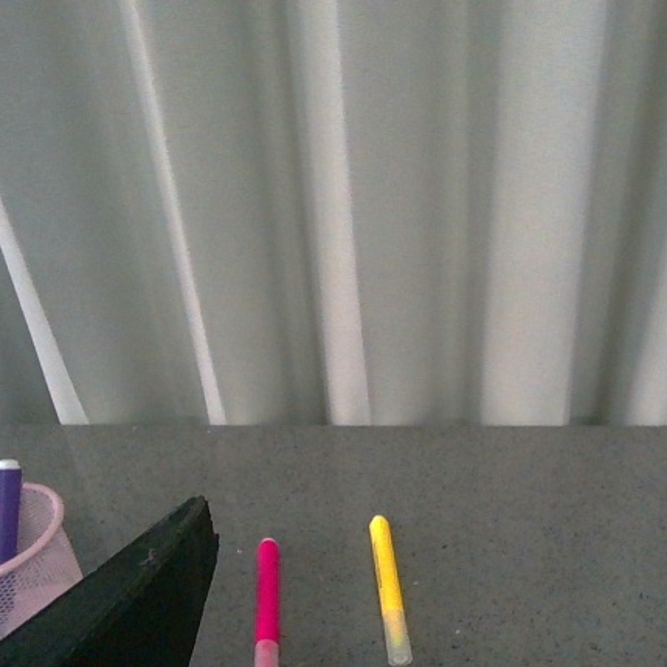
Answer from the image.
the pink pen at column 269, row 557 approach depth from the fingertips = 26.5 centimetres.
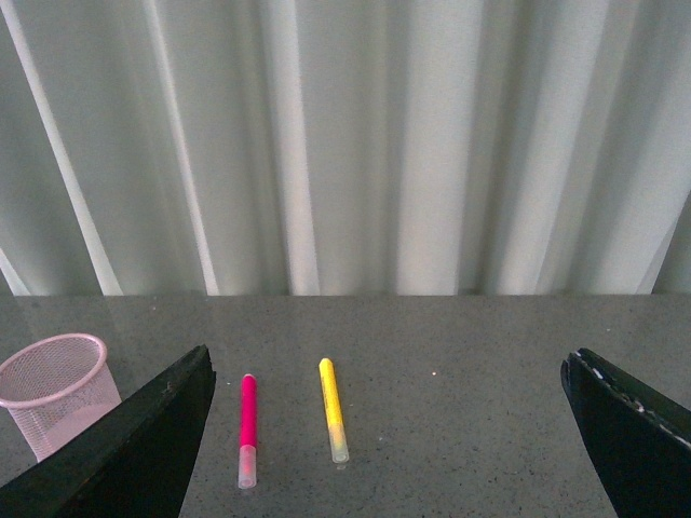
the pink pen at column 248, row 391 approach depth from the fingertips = 26.0 centimetres.
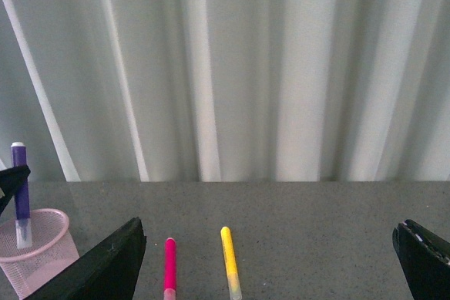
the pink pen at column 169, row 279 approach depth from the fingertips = 20.5 centimetres.
